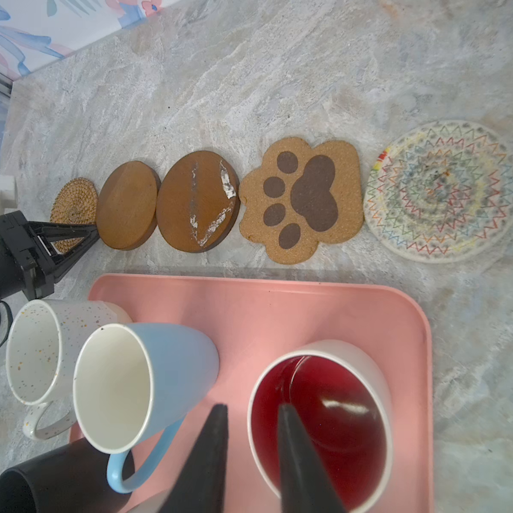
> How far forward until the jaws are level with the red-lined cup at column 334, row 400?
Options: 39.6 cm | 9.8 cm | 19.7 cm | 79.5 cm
9.8 cm
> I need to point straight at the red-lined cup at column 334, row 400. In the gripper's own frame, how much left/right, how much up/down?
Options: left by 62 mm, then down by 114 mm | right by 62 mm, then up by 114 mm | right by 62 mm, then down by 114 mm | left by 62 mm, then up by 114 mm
right by 62 mm, then down by 114 mm
